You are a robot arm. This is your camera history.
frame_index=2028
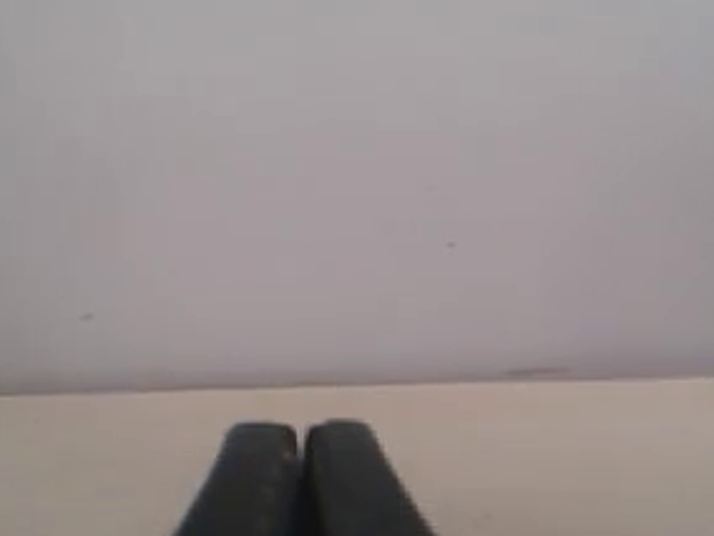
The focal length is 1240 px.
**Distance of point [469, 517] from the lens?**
60.2 cm

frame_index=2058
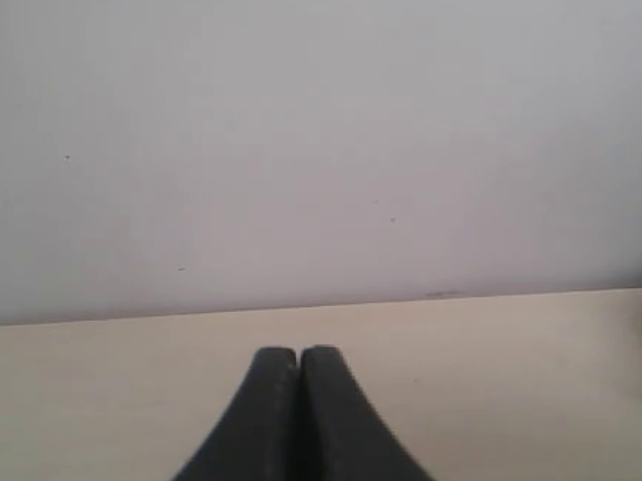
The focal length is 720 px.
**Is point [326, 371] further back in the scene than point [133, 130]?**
nope

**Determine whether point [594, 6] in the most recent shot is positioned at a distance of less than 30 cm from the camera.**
nope

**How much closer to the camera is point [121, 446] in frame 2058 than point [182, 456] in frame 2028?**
12.8 cm

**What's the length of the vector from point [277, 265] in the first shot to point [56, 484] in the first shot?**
18.1 cm

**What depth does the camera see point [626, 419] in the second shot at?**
53.8 cm

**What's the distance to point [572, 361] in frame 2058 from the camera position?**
61.7 cm

